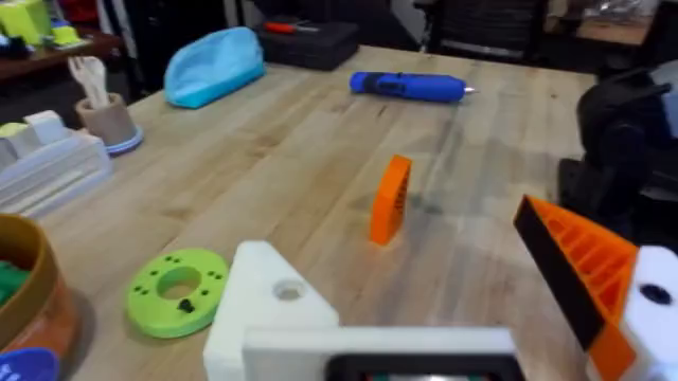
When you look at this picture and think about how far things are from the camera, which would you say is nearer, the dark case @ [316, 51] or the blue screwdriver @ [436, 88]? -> The closer one is the blue screwdriver.
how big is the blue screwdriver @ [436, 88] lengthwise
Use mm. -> Looks like 233 mm.
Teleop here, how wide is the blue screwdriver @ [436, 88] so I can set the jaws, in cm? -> Around 4.5 cm across.
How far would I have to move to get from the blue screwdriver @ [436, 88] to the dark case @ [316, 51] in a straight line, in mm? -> It comes to 273 mm.
